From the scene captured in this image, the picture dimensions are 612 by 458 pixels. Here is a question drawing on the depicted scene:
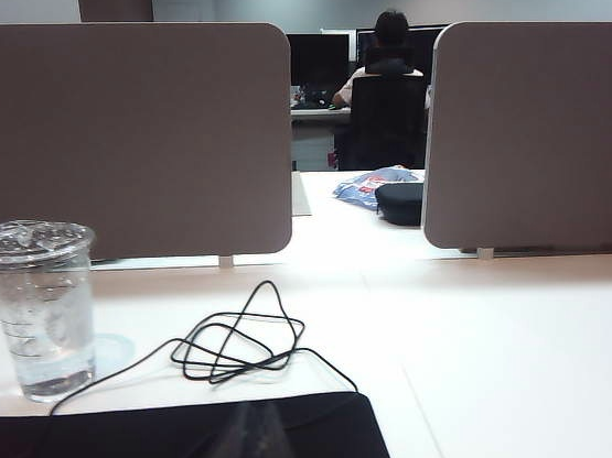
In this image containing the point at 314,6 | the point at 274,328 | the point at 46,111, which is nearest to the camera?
the point at 274,328

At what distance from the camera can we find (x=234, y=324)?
594 millimetres

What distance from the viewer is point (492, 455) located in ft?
1.270

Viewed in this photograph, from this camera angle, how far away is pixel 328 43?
4133 millimetres

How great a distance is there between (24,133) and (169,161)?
191mm

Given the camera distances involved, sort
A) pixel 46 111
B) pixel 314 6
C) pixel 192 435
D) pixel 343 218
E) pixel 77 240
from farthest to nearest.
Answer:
1. pixel 314 6
2. pixel 343 218
3. pixel 46 111
4. pixel 77 240
5. pixel 192 435

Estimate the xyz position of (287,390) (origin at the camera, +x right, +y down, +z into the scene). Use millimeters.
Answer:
(-18, 151, 470)

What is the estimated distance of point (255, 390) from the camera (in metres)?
0.470

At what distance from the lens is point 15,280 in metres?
0.414

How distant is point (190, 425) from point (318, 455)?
0.111 metres

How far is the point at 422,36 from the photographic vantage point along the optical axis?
10.890 ft

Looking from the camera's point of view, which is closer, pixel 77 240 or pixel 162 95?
pixel 77 240

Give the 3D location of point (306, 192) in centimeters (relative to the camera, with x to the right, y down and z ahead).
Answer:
(0.0, -9.2, 125.0)

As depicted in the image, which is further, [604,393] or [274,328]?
[274,328]

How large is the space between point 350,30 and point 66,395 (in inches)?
171.97

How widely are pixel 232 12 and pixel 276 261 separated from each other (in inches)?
169.75

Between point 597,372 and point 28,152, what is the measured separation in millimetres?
734

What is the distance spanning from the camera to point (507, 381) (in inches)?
18.94

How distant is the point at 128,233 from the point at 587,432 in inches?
24.12

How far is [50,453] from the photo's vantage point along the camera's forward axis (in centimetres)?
38.7

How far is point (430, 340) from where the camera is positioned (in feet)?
1.817

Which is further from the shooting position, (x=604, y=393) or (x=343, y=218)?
(x=343, y=218)

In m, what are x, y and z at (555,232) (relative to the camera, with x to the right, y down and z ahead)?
(0.387, 0.006, 0.782)
